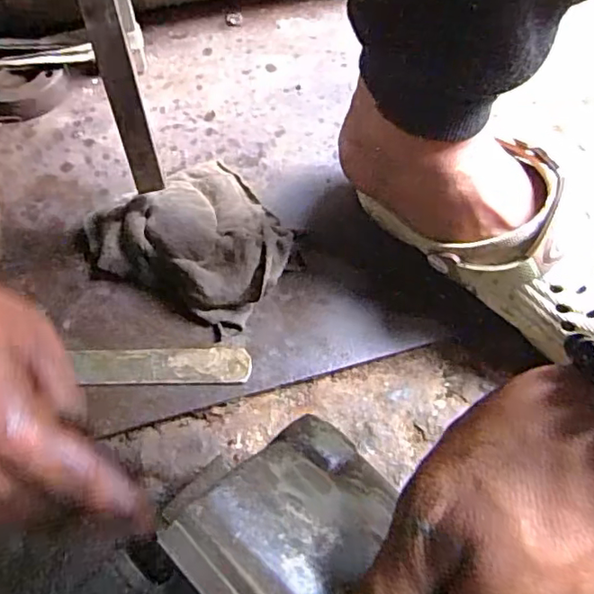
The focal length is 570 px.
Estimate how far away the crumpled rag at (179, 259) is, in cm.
39.4
